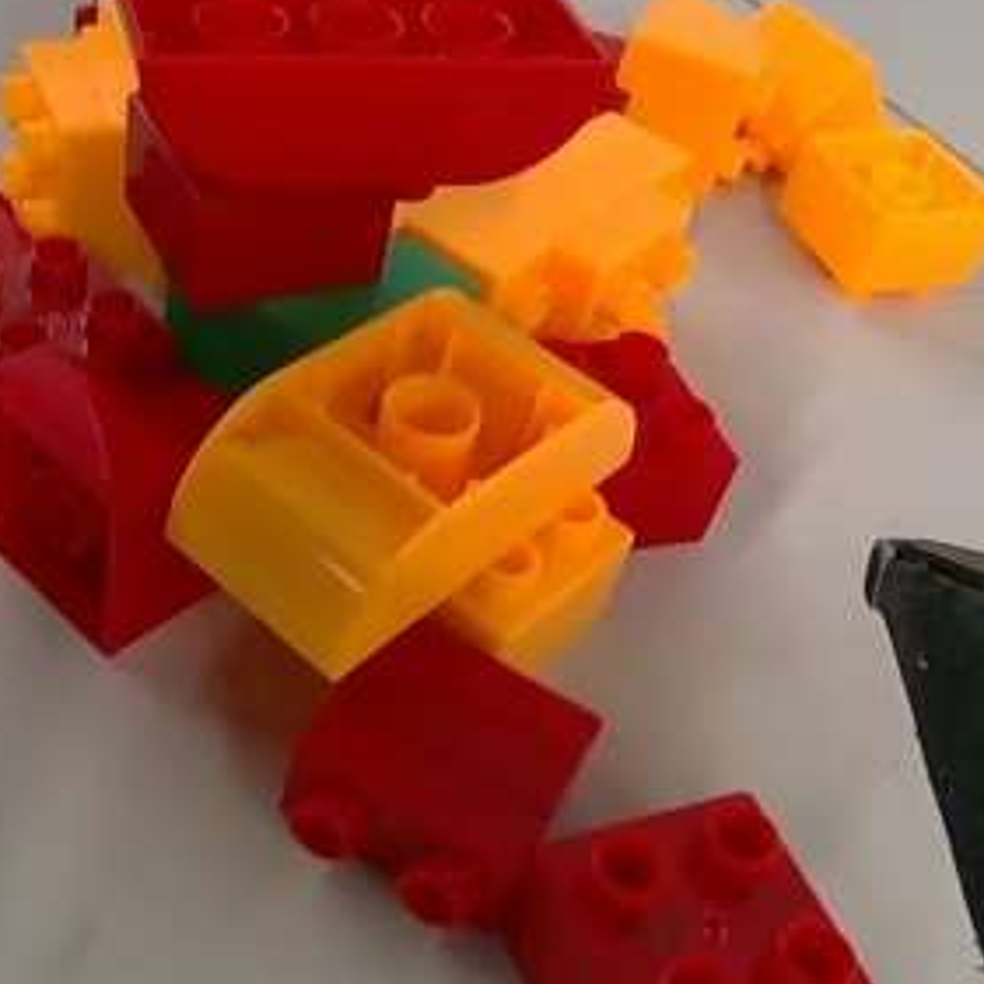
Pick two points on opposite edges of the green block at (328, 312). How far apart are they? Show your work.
Real size ≈ 4.2 cm
Edges: (180, 347), (477, 278)
Size in pixels = √((477 − 180)² + (347 − 278)²) = 305 px
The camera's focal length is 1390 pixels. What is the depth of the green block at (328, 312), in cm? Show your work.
Distance = focal length × real size / size in pixels = 1390 × 4.2 / 305 = 19.1 cm
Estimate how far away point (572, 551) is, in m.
0.18
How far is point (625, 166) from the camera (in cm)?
22.7
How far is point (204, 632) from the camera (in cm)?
18.8
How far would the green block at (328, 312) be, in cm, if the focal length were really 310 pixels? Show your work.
Distance = focal length × real size / size in pixels = 310 × 4.2 / 305 = 4.3 cm
